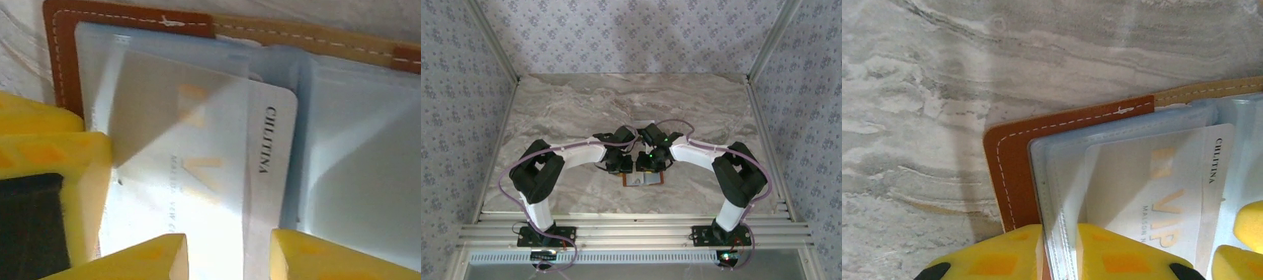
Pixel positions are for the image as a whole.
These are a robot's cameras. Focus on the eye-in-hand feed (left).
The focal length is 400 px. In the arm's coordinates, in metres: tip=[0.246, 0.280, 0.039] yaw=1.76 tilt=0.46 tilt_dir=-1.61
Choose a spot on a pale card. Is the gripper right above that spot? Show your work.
Pale card: pixel (193, 151)
Spot straight below the gripper: (249, 220)
Offset right in the image ≈ -0.016 m
Offset up in the image ≈ 0.017 m
Image right, in the arm's axes = (cos(yaw), sin(yaw)) = (cos(1.76), sin(1.76)) = (-0.188, 0.982)
Image up, in the arm's axes = (-sin(yaw), cos(yaw)) = (-0.982, -0.188)
Move = offset right * image right + offset up * image up = -0.016 * (-0.188, 0.982) + 0.017 * (-0.982, -0.188) = (-0.014, -0.019) m
New position = tip + move = (0.246, 0.280) + (-0.014, -0.019) = (0.232, 0.261) m
Distance to move = sqrt((-0.014)^2 + (-0.019)^2) = 0.024 m
Lined up (within 0.02 m)? 0.024 >= 0.02, so no
